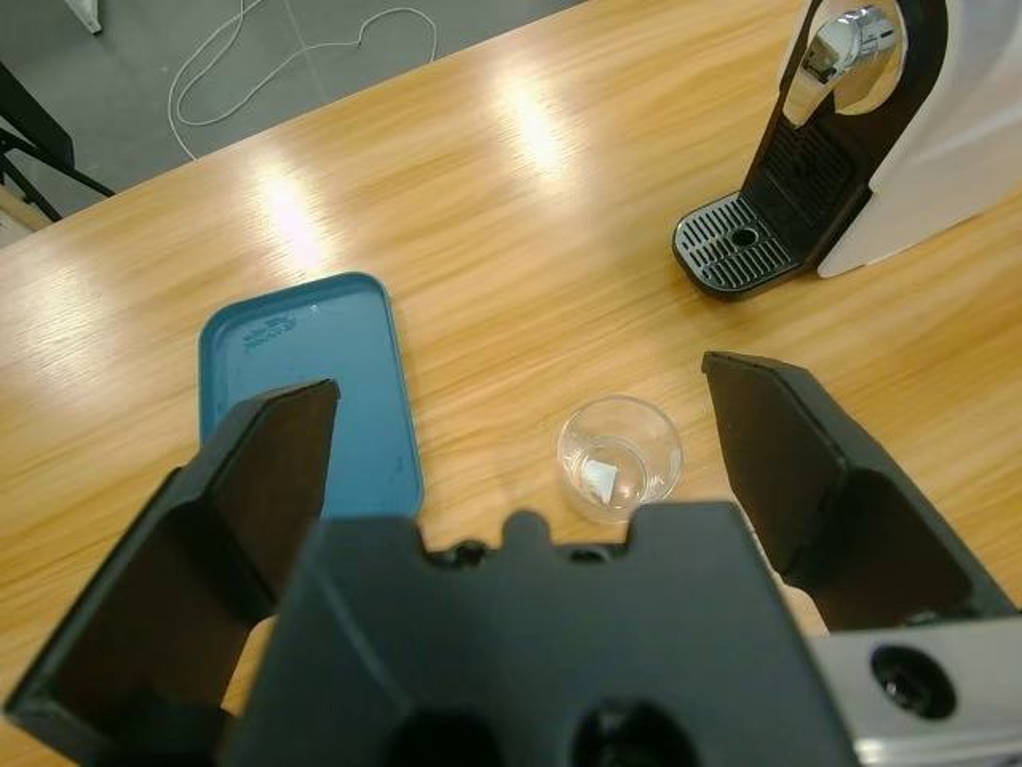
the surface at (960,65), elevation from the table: 187 millimetres
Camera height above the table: 353 millimetres
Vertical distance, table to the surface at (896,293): 0 millimetres
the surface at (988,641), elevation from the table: 297 millimetres
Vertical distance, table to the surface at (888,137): 140 millimetres
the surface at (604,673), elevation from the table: 305 millimetres
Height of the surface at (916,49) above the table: 185 millimetres
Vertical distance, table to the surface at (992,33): 197 millimetres
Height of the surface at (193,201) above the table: 0 millimetres
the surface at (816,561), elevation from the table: 262 millimetres
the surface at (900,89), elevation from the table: 166 millimetres
